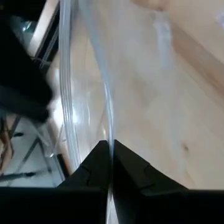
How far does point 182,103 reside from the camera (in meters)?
0.310

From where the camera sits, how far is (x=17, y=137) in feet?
10.097

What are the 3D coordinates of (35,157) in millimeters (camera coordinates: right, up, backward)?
(-1048, -623, -2641)

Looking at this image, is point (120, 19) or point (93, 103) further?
point (93, 103)

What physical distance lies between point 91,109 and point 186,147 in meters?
0.225

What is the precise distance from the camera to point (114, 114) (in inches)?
16.09

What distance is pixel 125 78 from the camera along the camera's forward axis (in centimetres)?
38.9

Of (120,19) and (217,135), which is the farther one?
(120,19)

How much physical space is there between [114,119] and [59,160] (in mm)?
220

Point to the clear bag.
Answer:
[105,118]

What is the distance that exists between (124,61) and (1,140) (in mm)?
2348

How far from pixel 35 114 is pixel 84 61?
1.286ft

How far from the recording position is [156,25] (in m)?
0.345

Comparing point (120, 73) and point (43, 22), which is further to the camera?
point (43, 22)

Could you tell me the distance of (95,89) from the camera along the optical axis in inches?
17.71

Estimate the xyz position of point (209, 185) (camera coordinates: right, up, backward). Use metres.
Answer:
(0.129, -0.098, -0.280)

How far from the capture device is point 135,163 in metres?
0.077

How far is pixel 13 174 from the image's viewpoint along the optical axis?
2.584 metres
